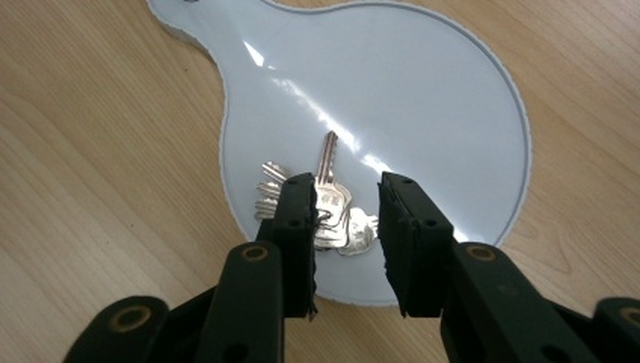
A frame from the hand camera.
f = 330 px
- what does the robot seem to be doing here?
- it looks like it's lining up its gripper to pick up a bunch of keys.
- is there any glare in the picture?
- yeah, there are a few bright streaks of reflected light on the shiny pale surface.
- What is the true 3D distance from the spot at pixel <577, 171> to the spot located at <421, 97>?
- 9.7 cm.
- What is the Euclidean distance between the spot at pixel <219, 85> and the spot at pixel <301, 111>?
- 5.6 cm.
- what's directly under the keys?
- a pale, rounded flat object with a handle-like end
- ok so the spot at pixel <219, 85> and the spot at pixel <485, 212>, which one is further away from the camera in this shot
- The spot at pixel <219, 85>.
